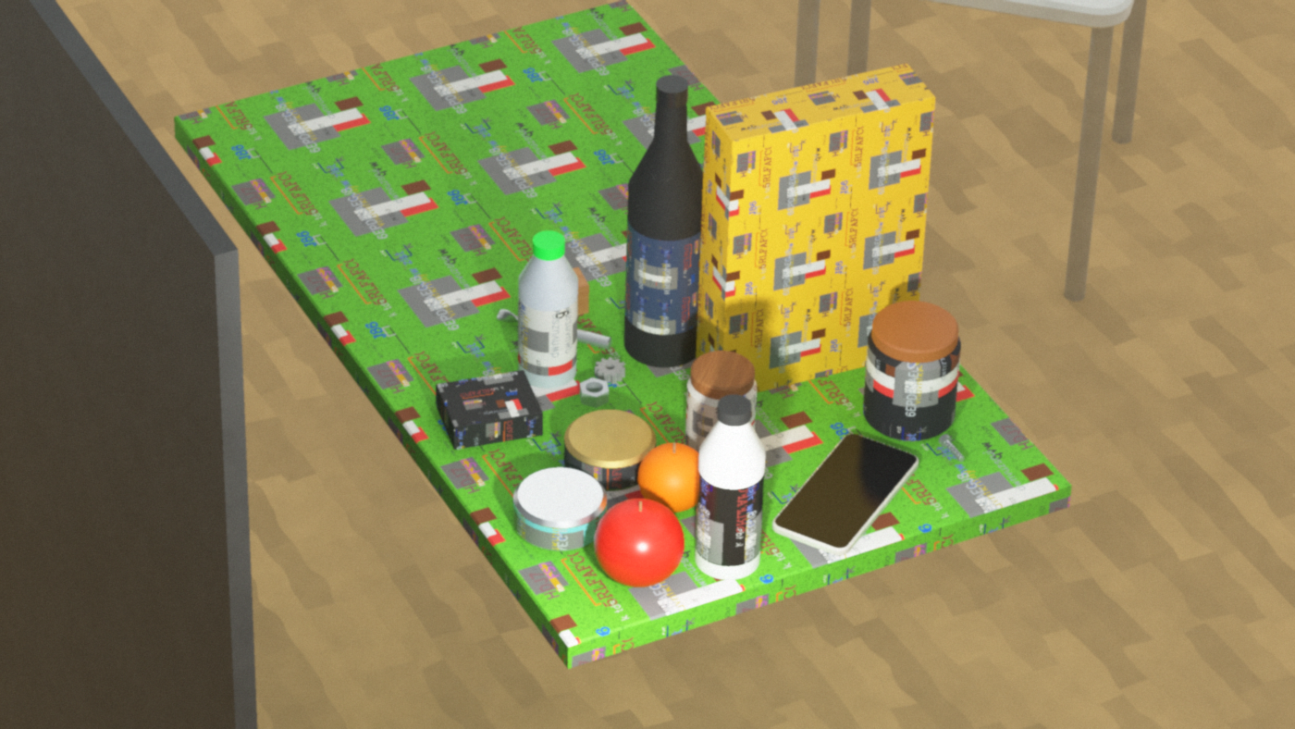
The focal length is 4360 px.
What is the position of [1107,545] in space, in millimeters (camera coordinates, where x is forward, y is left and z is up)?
(5374, -568, -223)

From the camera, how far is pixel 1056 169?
600.9 centimetres

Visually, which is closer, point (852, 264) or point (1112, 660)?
point (852, 264)

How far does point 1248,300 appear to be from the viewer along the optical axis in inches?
227.63

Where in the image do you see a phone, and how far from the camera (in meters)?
(845,494), 4.005 meters

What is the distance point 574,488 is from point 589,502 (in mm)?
24

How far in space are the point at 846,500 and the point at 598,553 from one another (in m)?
0.258

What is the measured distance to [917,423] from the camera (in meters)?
4.061

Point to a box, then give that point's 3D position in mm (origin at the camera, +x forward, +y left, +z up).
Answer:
(488, 410), at (4058, 148, -43)

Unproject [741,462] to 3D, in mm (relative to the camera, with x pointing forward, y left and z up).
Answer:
(3842, -83, -86)

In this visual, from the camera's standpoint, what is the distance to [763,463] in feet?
12.669

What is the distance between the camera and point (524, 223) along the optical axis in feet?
14.245

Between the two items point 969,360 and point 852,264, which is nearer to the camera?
point 852,264

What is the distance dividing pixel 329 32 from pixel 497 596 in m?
1.255

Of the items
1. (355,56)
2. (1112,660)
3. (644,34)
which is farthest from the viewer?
(355,56)

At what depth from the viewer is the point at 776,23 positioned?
20.610 feet

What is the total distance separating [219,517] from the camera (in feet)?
11.702

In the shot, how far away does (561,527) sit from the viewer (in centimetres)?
392.1

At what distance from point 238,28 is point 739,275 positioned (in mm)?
2335
